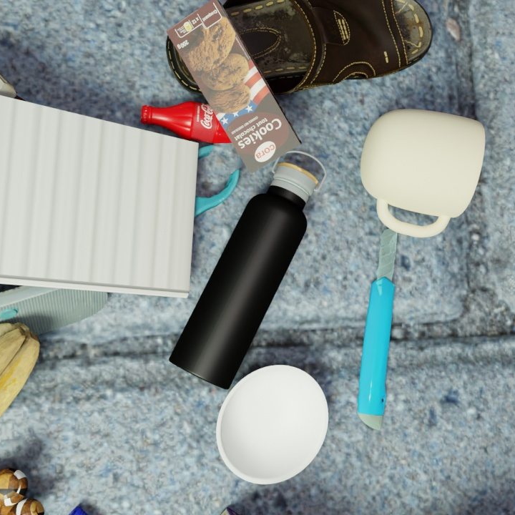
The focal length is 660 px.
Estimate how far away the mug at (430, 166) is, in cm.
62.9
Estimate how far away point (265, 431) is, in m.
0.592
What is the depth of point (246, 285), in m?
0.578
